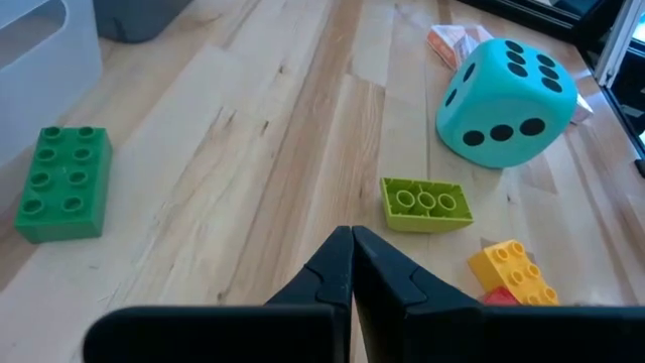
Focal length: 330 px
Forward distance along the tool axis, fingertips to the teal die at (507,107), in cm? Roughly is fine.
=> 15 cm or so.
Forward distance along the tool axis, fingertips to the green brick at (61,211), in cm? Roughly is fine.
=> 5 cm or so.
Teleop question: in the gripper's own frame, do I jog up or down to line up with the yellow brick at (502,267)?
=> The gripper should go down.
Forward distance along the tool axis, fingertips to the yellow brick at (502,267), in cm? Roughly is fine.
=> 8 cm or so.
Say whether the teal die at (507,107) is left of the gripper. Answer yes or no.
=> No.
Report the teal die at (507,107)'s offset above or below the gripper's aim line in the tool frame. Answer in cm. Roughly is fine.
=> Move the gripper 3 cm up.
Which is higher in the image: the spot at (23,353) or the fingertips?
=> In the image, the fingertips appear higher than the spot at (23,353).
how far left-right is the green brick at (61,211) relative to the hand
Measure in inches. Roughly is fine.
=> About 6 in to the left.
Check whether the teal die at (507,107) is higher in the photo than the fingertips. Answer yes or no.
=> Yes.
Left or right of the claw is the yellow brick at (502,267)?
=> I'd say right.
